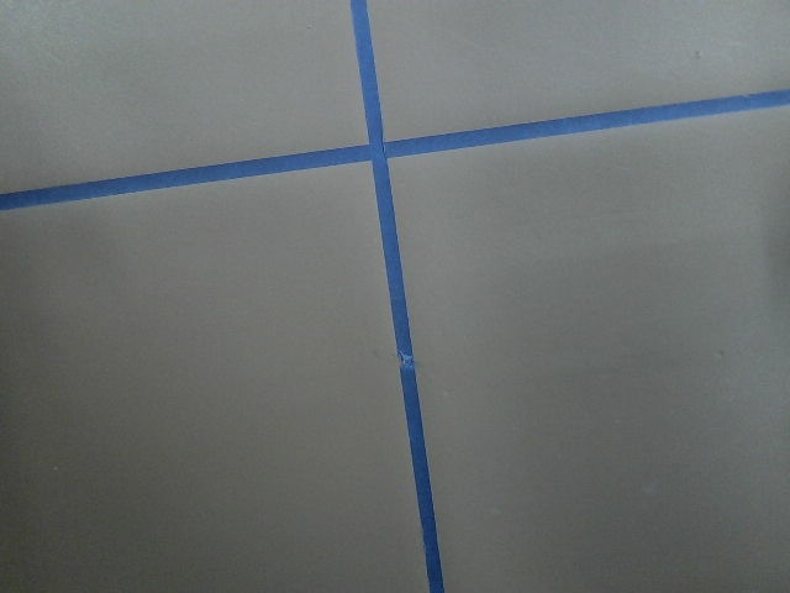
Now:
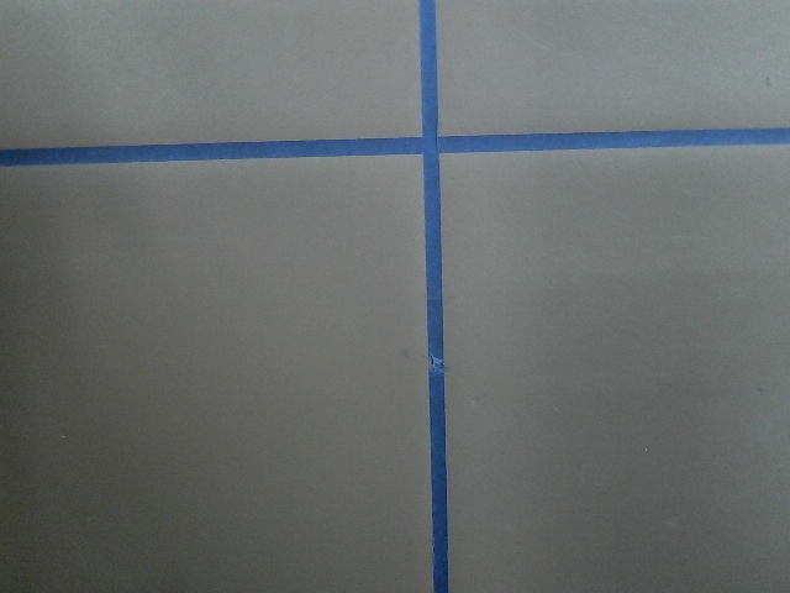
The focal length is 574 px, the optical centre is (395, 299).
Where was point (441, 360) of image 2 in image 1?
[410, 356]
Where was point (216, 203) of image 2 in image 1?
[177, 228]
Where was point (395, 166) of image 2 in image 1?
[346, 174]
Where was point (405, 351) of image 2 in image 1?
[375, 351]
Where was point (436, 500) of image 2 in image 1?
[421, 492]
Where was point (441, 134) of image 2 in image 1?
[386, 139]
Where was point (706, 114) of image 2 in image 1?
[640, 93]
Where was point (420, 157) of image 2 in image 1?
[369, 164]
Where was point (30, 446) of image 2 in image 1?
[25, 480]
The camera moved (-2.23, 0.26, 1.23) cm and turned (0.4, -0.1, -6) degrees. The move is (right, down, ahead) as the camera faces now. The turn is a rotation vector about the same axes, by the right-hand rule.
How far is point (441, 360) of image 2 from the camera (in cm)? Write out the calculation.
Same point in image 1: (410, 356)
Lens distortion: small
Corrected for the turn = (410, 356) rotated by (-0.4, 0.1, 6) degrees = (405, 361)
Disparity in x = 405 − 441 = -36 px
Pixels from centre = 405 − 395 = 10 px
Depth = (focal length × move right − pixels from centre × move ahead) / disparity = (574 × (-2.23) − 10 × 1.23) / (-36) = (-1280.02 − 12.3) / (-36) = -1292.32 / (-36) = 35.9 cm
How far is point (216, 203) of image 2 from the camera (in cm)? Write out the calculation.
Same point in image 1: (177, 228)
Lens distortion: small
Corrected for the turn = (177, 228) rotated by (-0.4, 0.1, 6) degrees = (187, 210)
Disparity in x = 187 − 216 = -29 px
Pixels from centre = 187 − 395 = -208 px
Depth = (focal length × move right − pixels from centre × move ahead) / disparity = (574 × (-2.23) − (-208) × 1.23) / (-29) = (-1280.02 − (-255.84)) / (-29) = -1024.18 / (-29) = 35.3 cm
